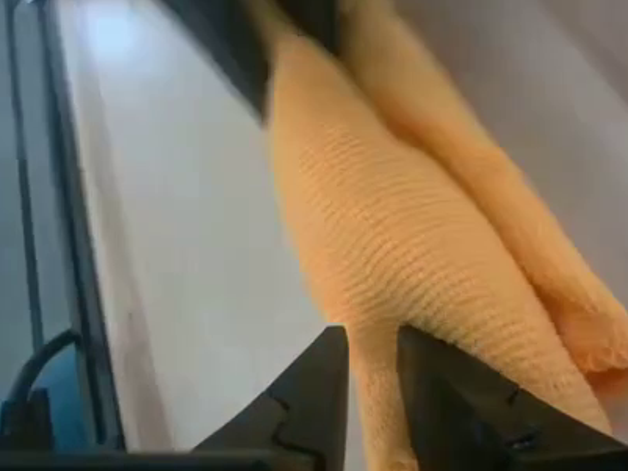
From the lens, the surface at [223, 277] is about 6.6 inches away.
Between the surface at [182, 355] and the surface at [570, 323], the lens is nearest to the surface at [570, 323].
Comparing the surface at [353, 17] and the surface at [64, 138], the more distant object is the surface at [64, 138].
